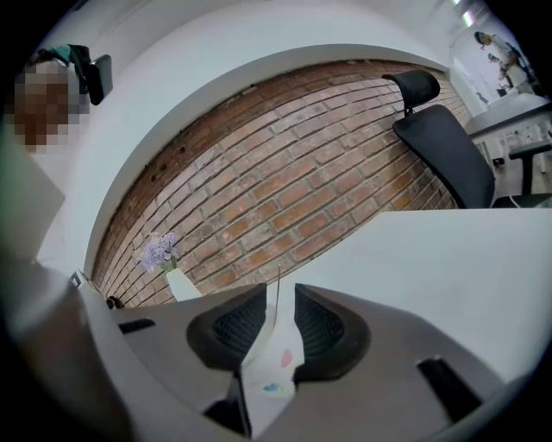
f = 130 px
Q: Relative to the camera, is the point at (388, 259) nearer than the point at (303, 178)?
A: yes
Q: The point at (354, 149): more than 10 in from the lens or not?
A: yes
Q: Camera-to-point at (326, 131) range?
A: I'd estimate 16.1 in.
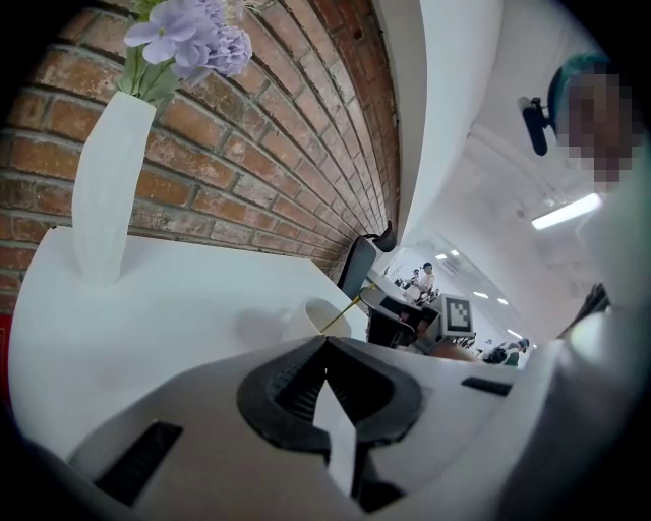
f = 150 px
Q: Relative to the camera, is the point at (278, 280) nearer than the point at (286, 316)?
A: no
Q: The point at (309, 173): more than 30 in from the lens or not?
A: no
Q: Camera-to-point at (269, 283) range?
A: I'd estimate 14.9 in.
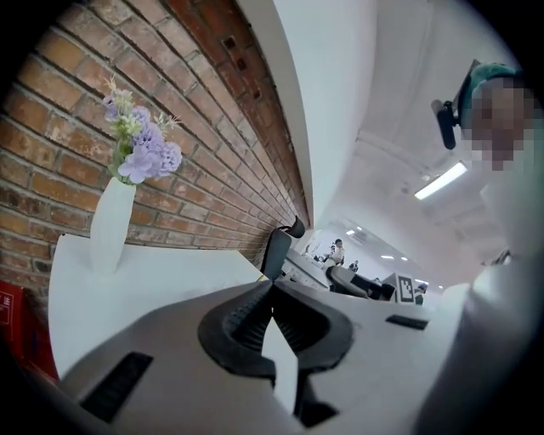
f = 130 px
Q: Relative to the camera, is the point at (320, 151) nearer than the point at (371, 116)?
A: yes
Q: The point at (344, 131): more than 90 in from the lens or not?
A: no
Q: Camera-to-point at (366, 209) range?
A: I'd estimate 109.9 in.
